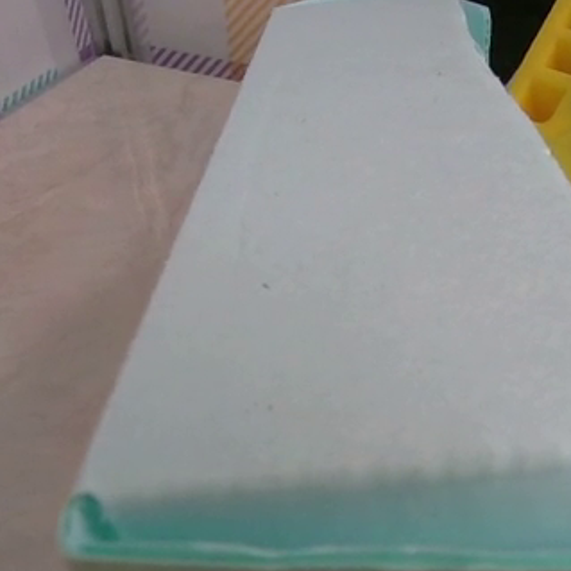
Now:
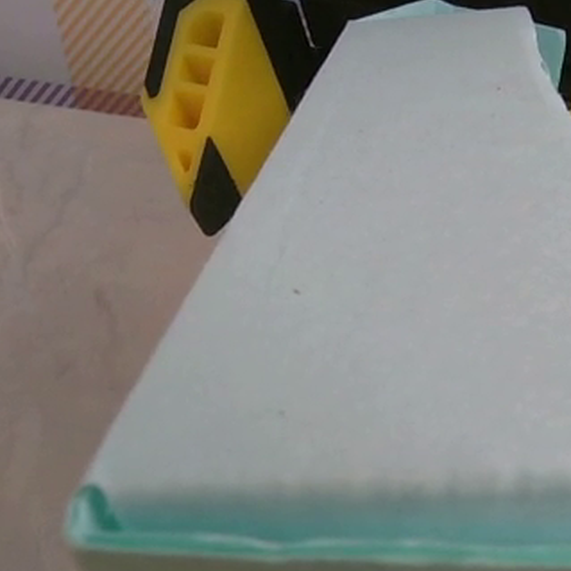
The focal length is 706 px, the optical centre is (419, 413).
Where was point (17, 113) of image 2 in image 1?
[179, 81]
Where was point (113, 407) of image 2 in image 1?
hidden
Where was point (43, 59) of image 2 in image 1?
[206, 35]
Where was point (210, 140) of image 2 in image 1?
hidden
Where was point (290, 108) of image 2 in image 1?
hidden
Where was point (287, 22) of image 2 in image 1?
out of view
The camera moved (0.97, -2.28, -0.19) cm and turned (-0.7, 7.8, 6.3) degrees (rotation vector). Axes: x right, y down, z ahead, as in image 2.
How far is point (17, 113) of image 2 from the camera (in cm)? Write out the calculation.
Match in image 1: (179, 81)
Lens distortion: too large to triangulate
Depth ≈ 59.9 cm
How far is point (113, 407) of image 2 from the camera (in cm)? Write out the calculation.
Match in image 1: hidden, so can't triangulate
Depth ≈ 38.6 cm
